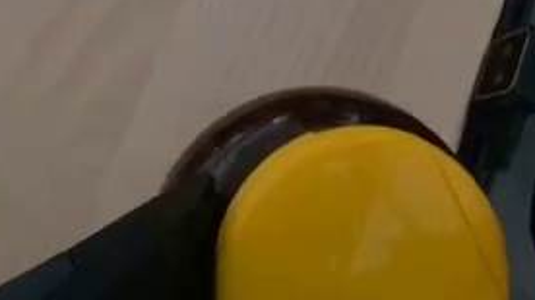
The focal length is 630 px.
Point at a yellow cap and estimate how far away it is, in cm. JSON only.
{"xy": [361, 246], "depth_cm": 9.2}
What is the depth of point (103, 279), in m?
0.067
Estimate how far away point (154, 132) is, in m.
0.230
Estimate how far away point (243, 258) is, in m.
0.091
